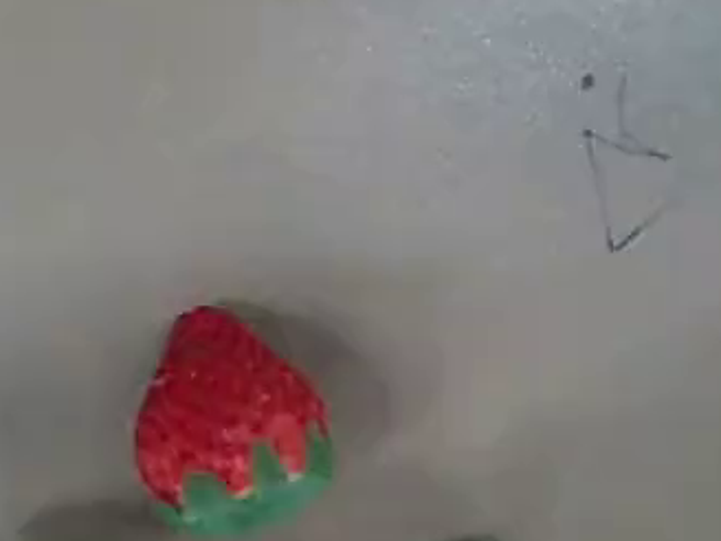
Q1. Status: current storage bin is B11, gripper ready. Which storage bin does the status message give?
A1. B11

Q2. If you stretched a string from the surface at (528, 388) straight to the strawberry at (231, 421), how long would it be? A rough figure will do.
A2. 2in

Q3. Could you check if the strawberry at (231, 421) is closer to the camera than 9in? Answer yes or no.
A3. yes

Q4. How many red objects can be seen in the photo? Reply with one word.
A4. One

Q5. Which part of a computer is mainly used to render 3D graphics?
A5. The graphics card (GPU)

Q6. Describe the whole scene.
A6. A strawberry-shaped object, red with a green jagged-edged end, lies on a plain grey surface towards the lower left. Some thin dark lines are drawn on the surface in the upper right. The picture is slightly blurry, and the object casts a soft shadow.

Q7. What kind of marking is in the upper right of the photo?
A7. Thin dark lines and a dot

